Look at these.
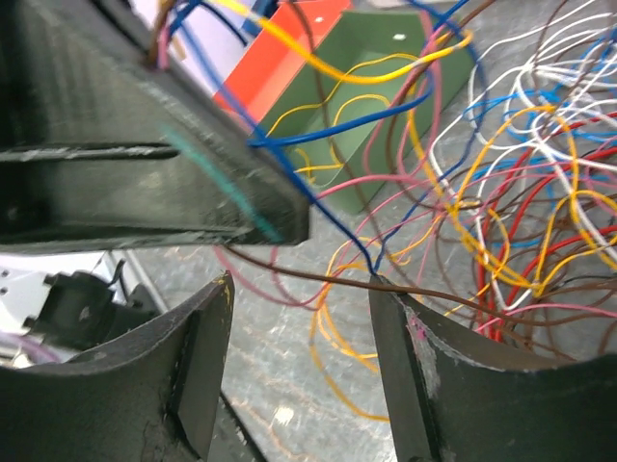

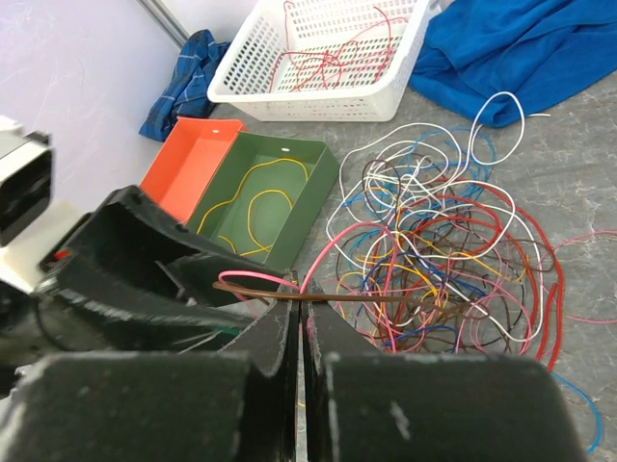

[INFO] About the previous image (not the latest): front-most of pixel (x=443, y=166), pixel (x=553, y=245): pixel (x=553, y=245)
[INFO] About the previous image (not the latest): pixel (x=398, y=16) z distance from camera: 15 inches
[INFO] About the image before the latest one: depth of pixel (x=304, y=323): 14 inches
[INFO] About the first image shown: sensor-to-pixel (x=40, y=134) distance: 4 inches
